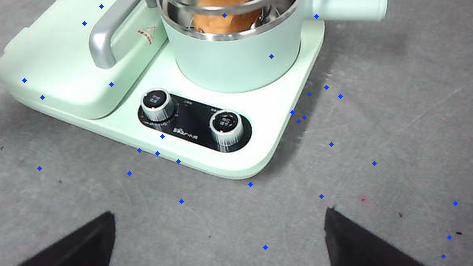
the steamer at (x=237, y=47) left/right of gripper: right
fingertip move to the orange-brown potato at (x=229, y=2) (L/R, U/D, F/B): 10 millimeters right; 62 millimeters up; 289 millimeters forward
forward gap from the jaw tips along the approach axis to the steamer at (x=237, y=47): 258 millimeters
